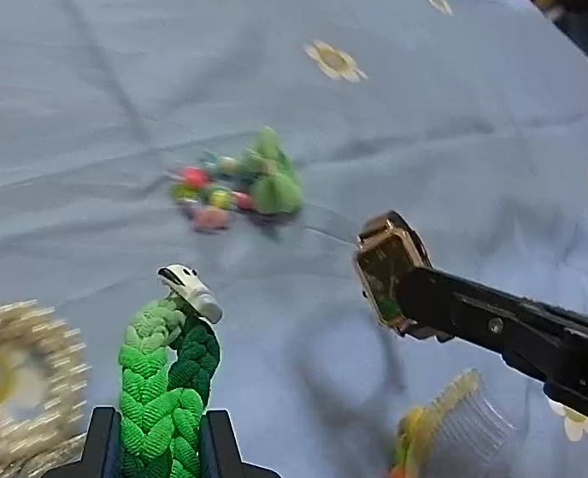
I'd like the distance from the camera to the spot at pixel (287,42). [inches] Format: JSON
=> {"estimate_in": 16}
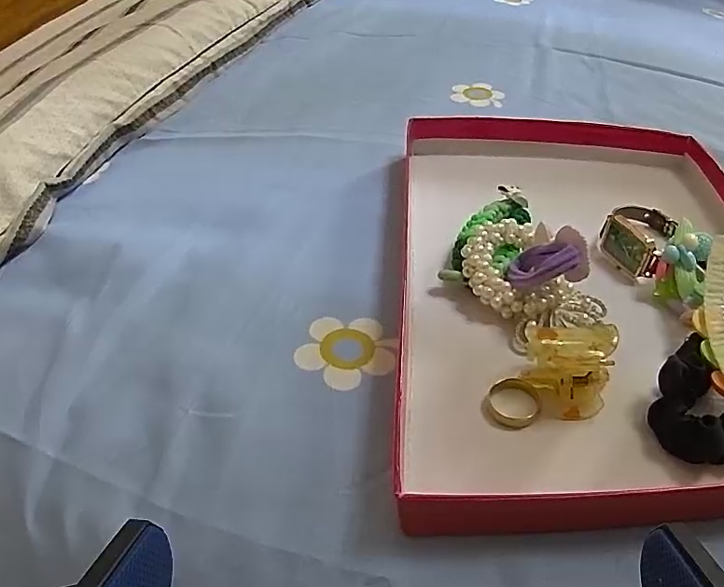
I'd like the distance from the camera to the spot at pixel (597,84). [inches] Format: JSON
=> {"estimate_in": 19}
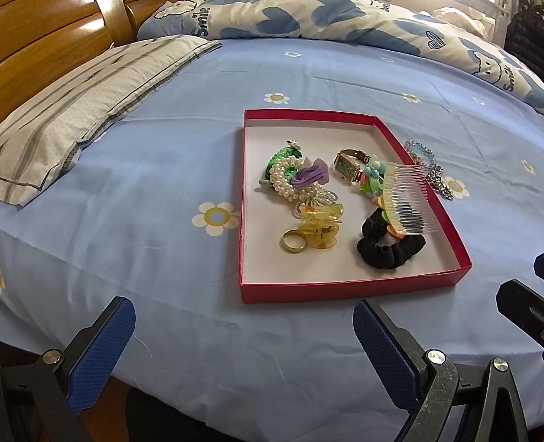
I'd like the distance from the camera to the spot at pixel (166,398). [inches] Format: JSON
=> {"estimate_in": 7}
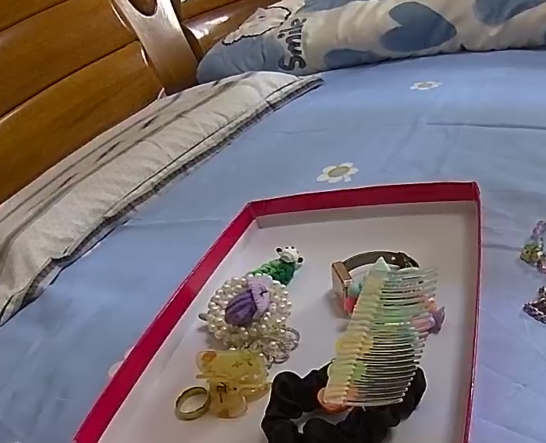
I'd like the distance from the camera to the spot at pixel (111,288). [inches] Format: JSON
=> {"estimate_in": 19}
